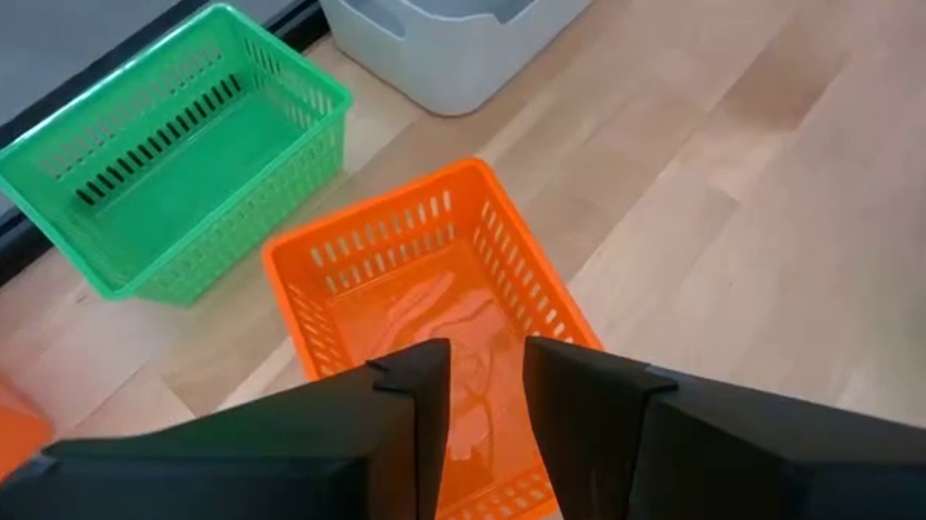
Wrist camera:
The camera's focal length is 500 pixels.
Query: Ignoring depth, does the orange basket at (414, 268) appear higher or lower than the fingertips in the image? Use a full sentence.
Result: The orange basket at (414, 268) is higher in the image.
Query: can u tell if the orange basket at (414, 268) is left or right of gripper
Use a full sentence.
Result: With the gripper as reference, the orange basket at (414, 268) sits to the left.
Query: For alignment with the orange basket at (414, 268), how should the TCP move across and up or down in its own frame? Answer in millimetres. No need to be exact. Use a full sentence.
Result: To center the orange basket at (414, 268) on the tool axis, the gripper moves 24mm left and 32mm down.
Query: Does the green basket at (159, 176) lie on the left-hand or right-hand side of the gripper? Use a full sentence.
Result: From the hand's current position, the green basket at (159, 176) is to the left.
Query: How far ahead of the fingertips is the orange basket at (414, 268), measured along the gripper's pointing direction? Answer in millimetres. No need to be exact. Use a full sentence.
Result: Projected onto the approach axis, the distance from the fingertips to the orange basket at (414, 268) comes to 167mm.
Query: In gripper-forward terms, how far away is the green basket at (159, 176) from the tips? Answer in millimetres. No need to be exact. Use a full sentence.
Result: The approach depth from the fingertips to the green basket at (159, 176) is about 210mm.
